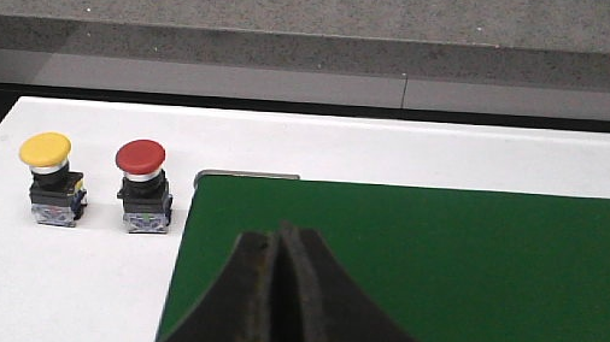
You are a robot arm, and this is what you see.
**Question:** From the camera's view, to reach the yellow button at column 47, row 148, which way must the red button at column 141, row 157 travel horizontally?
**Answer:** left

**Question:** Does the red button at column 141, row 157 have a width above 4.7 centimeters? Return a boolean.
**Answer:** false

